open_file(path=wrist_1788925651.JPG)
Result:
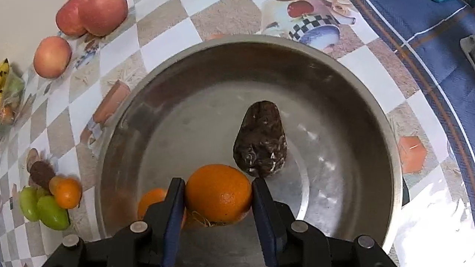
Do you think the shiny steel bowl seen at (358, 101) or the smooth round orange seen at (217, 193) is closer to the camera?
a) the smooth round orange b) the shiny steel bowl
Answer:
a
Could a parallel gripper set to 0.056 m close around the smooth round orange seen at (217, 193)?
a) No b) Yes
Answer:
b
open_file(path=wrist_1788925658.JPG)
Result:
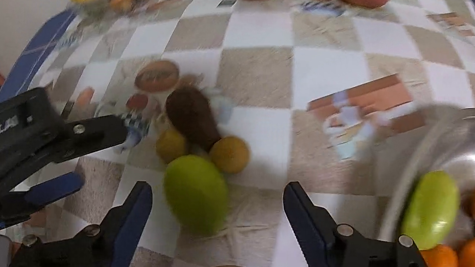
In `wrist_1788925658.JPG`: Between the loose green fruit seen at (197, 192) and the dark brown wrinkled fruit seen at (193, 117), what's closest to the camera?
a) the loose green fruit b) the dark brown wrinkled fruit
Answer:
a
